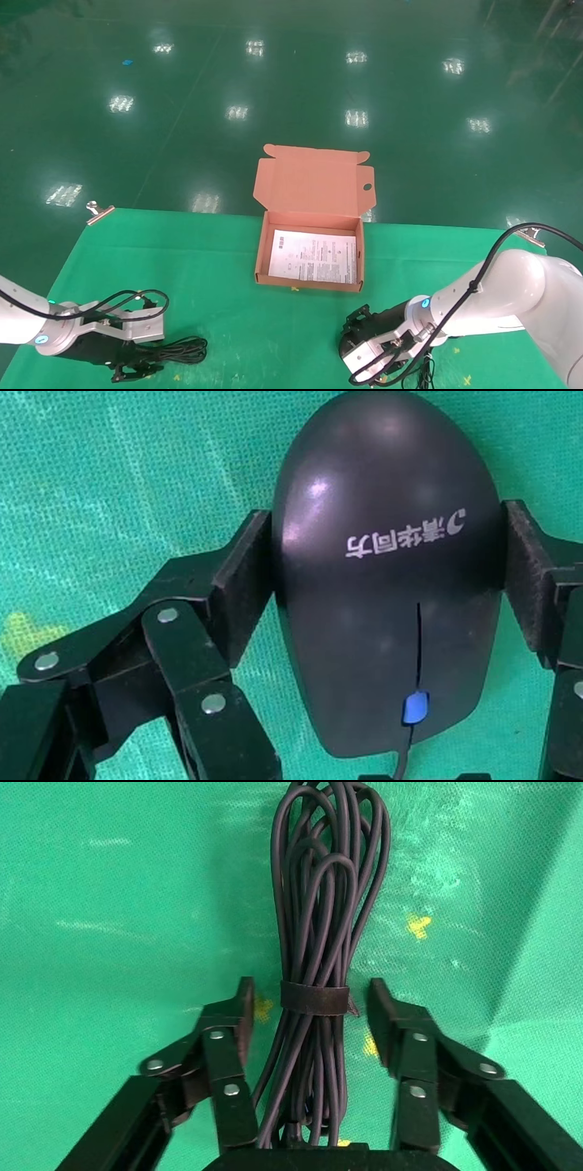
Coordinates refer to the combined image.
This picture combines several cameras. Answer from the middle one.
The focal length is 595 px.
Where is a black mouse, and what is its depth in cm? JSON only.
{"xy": [382, 584], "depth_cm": 13.4}
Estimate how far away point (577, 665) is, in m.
0.095
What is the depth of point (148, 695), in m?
0.107
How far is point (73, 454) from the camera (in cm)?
13.3
